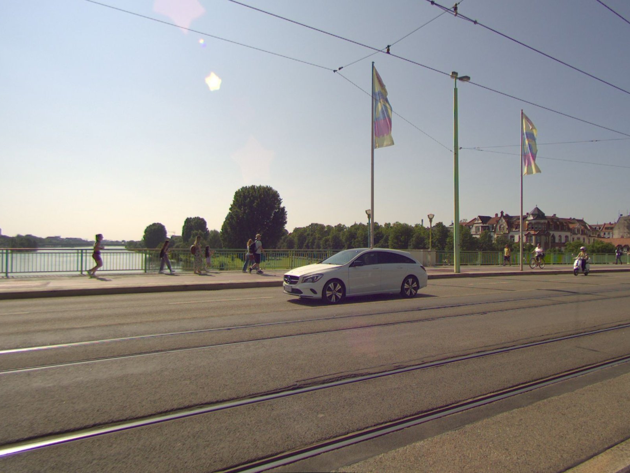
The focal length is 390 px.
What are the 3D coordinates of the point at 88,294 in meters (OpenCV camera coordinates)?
(-6.98, 1.70, 12.03)

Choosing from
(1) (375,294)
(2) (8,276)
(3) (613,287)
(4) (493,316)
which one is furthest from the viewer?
(2) (8,276)

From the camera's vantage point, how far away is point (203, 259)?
18.7 meters

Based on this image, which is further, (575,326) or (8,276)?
(8,276)

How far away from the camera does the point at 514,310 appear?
8137 millimetres

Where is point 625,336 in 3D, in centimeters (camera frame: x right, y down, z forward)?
(490, 151, 602)

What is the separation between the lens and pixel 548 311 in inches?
318

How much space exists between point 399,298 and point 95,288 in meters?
9.45

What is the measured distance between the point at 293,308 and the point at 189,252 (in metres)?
11.0

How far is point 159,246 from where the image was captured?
17.6 meters

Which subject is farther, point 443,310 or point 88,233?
point 88,233

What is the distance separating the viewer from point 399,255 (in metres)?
11.6

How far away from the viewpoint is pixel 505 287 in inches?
537

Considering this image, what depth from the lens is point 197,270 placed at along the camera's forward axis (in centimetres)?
1774

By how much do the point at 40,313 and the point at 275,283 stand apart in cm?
824

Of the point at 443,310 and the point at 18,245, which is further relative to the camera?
the point at 18,245

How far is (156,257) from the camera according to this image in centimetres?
1816

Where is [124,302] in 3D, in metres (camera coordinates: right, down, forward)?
(-4.93, 1.64, 10.09)

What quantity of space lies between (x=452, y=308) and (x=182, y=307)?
6228 millimetres

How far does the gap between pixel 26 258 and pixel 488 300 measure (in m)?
17.1

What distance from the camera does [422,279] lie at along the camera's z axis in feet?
39.2

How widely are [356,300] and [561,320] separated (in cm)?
416

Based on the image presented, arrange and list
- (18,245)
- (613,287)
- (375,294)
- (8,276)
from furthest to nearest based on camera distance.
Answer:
(18,245), (8,276), (613,287), (375,294)
